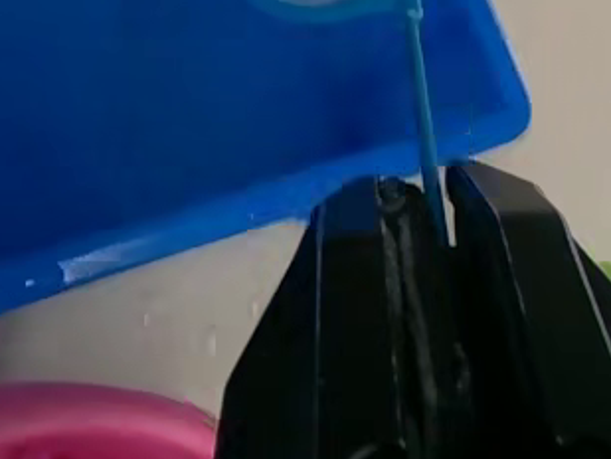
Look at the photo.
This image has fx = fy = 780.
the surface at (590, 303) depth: 6.5 cm.
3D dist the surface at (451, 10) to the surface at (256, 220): 10.4 cm.
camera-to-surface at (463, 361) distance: 6.7 cm.
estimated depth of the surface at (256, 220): 19.0 cm.
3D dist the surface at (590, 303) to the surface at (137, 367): 18.7 cm.
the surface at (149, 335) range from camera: 23.9 cm.
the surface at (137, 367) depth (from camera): 23.5 cm.
